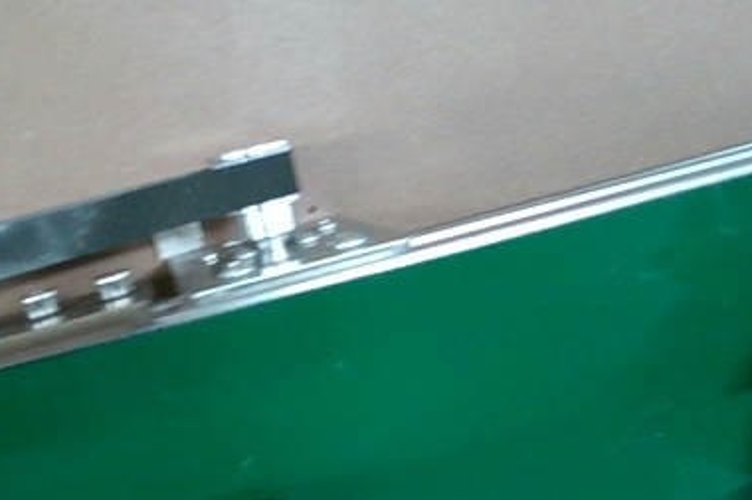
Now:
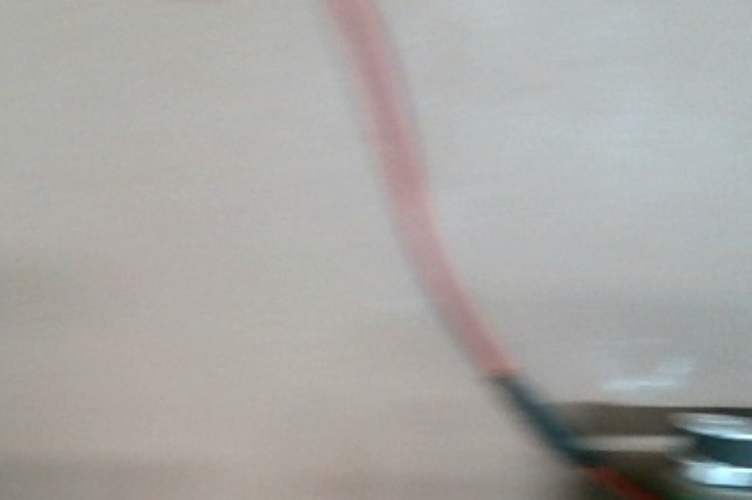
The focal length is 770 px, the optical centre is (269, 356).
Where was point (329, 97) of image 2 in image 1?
out of view
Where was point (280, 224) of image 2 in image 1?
out of view
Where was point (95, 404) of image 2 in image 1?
out of view
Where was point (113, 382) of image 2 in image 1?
out of view
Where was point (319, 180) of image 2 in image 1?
out of view
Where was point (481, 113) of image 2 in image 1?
out of view
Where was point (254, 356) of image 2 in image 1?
out of view
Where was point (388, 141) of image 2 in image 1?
out of view
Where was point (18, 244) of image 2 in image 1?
out of view
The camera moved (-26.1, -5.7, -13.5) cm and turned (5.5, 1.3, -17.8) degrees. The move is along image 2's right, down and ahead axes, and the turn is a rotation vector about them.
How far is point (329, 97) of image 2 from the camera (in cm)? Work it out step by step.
Same point in image 1: out of view, so can't triangulate
Estimated depth ~ 29.2 cm
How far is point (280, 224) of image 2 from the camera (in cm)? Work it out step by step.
Same point in image 1: out of view, so can't triangulate
Estimated depth ~ 30.0 cm
